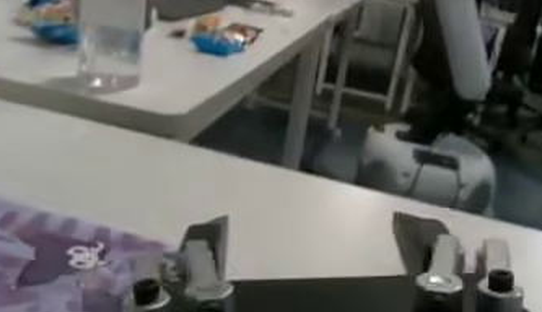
In terms of distance to the camera, between the spot at pixel x=0, y=130 and the spot at pixel x=435, y=186 the larger belongs to the spot at pixel x=435, y=186.
The distance from the camera to the spot at pixel x=166, y=231 is 37.4 cm.
The spot at pixel x=528, y=306 appears at a camera distance of 35.1 cm.
From the spot at pixel x=106, y=109 to the spot at pixel x=526, y=293 it is 44.3 cm.
